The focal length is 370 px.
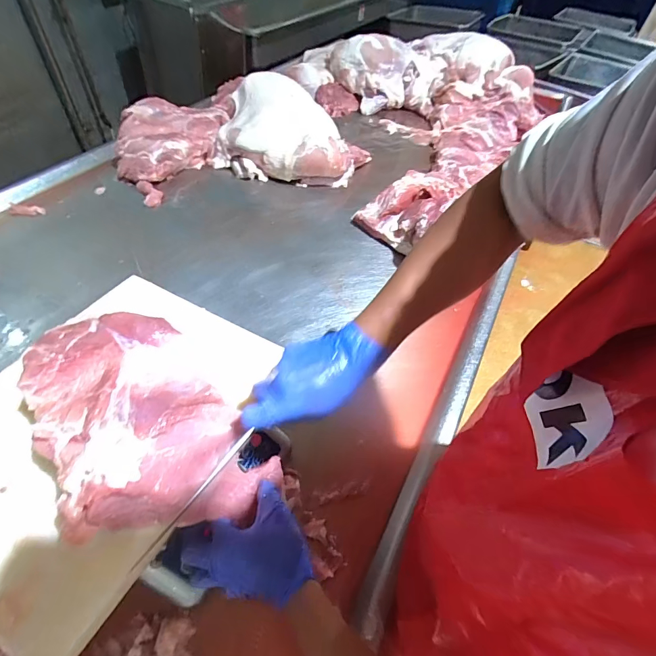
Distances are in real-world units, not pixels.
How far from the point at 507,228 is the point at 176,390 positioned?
1.295 feet

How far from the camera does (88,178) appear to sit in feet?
3.19

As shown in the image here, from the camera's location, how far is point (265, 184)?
3.377ft

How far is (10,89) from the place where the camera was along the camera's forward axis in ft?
4.91

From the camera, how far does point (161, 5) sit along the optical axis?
146.9 centimetres

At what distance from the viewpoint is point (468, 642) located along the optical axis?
24.7cm

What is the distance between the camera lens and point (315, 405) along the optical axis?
375 millimetres

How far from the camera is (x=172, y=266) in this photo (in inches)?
30.66

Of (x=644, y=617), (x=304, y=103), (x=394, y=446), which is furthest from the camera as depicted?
(x=304, y=103)

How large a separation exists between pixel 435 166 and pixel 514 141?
0.34 m

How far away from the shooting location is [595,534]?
0.574 feet

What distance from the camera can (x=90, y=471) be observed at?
33.1cm

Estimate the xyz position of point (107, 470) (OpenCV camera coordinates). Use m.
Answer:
(-0.194, 0.125, 0.329)

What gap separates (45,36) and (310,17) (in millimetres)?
1280

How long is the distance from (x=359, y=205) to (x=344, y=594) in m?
0.87

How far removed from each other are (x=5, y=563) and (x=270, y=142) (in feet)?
3.17

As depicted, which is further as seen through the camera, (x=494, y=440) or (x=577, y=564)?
(x=494, y=440)

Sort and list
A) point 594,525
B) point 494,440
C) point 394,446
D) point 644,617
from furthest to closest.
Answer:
point 394,446
point 494,440
point 594,525
point 644,617

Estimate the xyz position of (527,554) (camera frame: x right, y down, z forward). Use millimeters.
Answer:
(114, 130, 215)

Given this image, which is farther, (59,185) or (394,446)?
(59,185)

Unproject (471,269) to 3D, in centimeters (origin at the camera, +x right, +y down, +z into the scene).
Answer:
(15.1, -6.1, 39.3)

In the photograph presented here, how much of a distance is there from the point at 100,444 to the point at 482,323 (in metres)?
0.66

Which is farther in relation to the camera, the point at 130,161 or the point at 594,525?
the point at 130,161
